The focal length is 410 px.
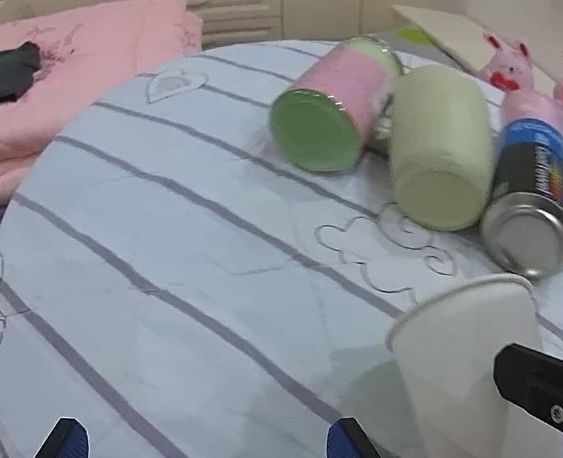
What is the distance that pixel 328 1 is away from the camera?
5.880 feet

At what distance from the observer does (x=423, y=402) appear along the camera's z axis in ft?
0.454

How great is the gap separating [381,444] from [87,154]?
0.958 feet

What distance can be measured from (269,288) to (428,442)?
4.47 inches

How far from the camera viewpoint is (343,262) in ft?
0.765

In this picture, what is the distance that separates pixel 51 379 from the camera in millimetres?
171

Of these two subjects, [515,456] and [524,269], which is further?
[524,269]

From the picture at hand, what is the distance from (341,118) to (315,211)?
0.061 metres

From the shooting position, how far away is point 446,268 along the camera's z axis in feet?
0.765

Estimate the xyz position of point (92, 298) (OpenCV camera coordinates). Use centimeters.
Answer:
(-10.3, 3.6, 20.7)

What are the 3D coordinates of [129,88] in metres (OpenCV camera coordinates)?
(-0.145, -0.149, 0.385)

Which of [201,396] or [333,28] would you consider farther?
[333,28]

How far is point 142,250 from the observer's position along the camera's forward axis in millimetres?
233

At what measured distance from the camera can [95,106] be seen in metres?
0.363

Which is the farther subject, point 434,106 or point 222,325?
point 434,106

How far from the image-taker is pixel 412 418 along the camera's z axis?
0.554 feet

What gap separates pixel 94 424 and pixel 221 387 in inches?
2.45

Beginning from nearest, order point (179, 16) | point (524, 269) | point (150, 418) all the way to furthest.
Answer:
point (150, 418), point (524, 269), point (179, 16)

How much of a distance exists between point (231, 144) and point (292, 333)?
0.548 feet

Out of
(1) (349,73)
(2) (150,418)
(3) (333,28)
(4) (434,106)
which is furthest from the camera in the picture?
(3) (333,28)

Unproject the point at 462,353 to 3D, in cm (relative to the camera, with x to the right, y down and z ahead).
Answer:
(6.9, 4.2, 13.7)

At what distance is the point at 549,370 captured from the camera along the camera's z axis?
3.85 inches

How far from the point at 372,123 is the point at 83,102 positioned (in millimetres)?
660
